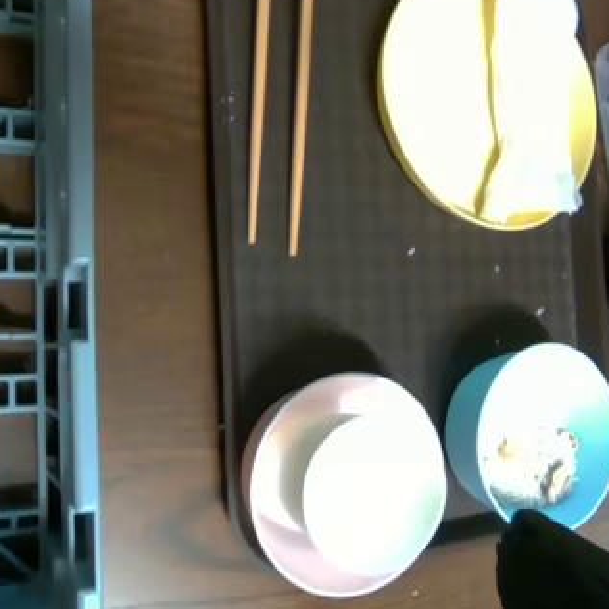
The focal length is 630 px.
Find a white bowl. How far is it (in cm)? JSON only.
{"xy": [275, 490], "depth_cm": 32.1}
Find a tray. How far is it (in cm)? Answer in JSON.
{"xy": [387, 300], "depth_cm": 40.4}
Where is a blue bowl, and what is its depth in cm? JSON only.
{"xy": [567, 404], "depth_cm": 42.9}
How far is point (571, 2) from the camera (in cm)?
43.7
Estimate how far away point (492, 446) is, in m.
0.416
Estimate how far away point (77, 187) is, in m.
0.242
